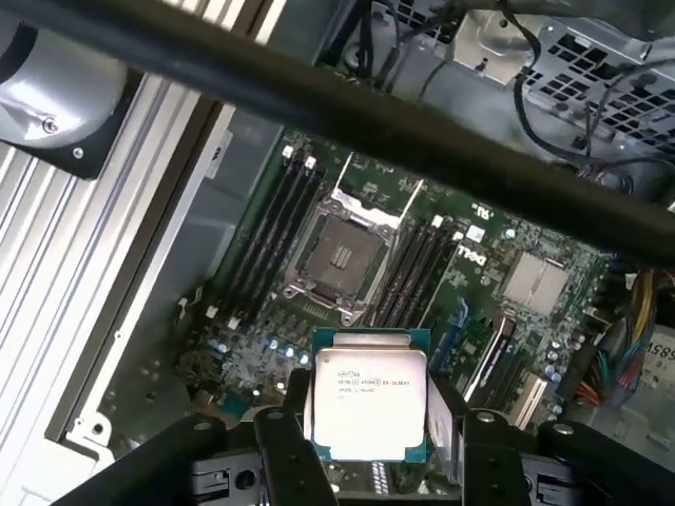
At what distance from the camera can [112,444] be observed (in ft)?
0.715

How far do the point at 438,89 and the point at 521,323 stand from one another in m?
0.221

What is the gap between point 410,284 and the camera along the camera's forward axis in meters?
0.357

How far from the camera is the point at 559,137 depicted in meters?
0.373

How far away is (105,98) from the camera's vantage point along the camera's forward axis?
0.353m

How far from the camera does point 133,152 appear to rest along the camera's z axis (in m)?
0.376

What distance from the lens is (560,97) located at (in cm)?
35.7

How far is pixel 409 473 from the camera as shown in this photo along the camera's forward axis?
1.116 ft

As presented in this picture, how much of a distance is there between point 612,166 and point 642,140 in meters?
0.057

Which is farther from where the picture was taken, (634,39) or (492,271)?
(492,271)

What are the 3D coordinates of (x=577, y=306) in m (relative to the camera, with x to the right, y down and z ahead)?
(0.210, 0.042, 0.362)

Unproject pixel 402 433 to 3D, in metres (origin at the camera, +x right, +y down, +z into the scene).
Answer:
(0.025, 0.068, 0.159)

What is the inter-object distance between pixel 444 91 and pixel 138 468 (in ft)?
1.223

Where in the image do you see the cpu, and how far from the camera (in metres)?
(369, 403), 0.158 metres

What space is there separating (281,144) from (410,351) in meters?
0.247

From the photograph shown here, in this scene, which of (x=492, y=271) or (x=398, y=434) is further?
(x=492, y=271)

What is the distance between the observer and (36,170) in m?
0.378

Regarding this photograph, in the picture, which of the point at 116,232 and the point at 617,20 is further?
the point at 116,232
